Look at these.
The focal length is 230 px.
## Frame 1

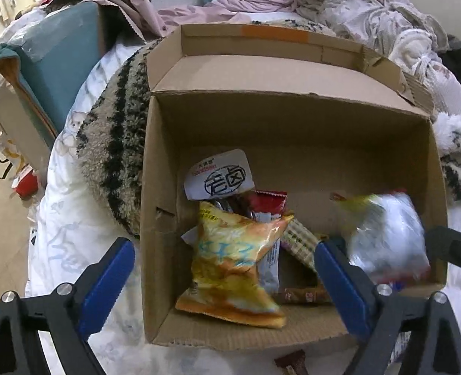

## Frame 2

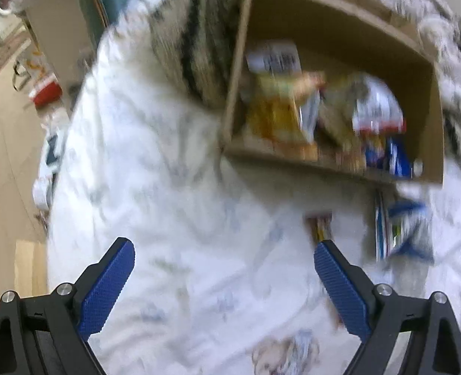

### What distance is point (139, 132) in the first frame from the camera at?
21.8 cm.

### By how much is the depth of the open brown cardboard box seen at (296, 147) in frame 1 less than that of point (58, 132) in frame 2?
30.7 cm.

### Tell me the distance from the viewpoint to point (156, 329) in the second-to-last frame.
13.3 cm.

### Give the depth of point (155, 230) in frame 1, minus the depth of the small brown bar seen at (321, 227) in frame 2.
-7.5 cm.

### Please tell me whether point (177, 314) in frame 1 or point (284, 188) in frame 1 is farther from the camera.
Point (284, 188) in frame 1.

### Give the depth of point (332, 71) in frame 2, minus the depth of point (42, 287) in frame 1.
7.7 cm.

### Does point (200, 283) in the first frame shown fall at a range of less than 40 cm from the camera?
Yes.

